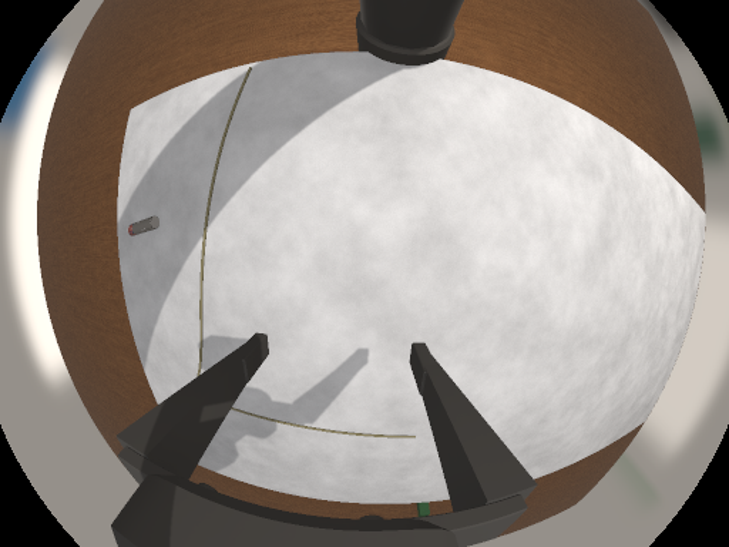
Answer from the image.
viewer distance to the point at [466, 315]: 20 cm.
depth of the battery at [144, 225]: 18 cm.
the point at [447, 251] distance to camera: 19 cm.
